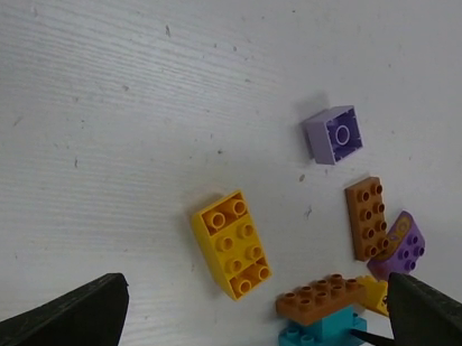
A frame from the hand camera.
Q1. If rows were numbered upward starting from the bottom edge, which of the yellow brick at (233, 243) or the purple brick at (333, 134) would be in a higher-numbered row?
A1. the purple brick

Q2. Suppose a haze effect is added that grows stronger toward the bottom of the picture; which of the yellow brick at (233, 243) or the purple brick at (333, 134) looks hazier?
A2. the yellow brick

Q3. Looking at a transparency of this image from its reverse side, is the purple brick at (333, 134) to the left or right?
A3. left

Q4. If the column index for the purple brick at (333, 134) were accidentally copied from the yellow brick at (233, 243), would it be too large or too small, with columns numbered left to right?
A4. too small

